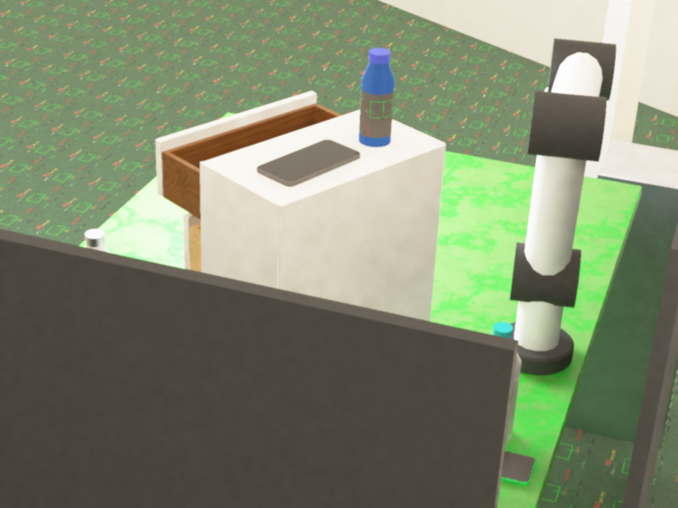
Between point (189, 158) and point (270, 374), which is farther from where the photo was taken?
point (189, 158)

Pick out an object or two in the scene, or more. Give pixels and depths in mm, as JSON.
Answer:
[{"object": "bottle", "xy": [376, 101], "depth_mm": 1834}]

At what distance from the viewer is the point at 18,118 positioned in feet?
16.691

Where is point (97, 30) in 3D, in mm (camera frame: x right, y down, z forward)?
(-1124, -1038, 6002)

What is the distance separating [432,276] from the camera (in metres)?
1.994

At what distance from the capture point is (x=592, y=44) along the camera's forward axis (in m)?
2.307

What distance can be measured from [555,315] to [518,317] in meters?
0.069

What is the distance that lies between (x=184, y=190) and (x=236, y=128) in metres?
0.155

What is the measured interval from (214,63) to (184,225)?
3900 mm

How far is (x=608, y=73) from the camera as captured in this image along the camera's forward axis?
7.485 ft

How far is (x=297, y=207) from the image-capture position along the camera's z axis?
5.638 ft

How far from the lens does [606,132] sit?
396.1cm

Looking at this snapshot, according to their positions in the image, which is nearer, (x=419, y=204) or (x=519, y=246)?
(x=419, y=204)

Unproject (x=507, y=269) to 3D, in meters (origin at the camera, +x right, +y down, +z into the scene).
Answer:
(0.337, 0.031, 2.584)

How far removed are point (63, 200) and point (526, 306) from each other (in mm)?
2613

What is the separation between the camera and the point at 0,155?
4791 millimetres

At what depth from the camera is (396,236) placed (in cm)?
189.1

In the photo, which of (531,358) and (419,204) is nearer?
(419,204)
